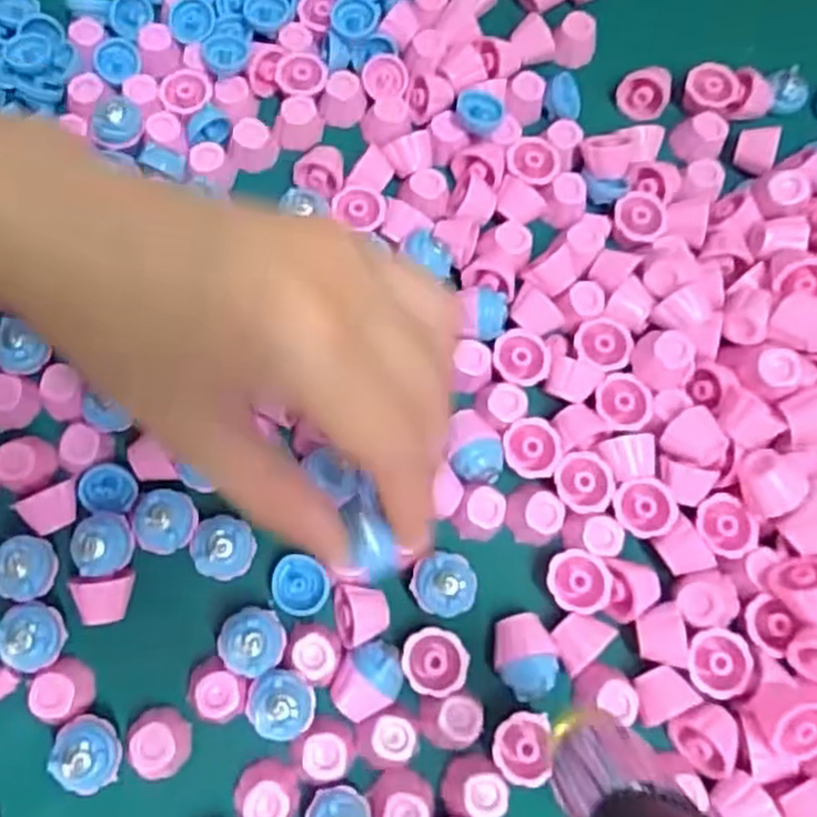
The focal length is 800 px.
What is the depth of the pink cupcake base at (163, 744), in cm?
25.1
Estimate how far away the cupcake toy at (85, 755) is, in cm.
24.6
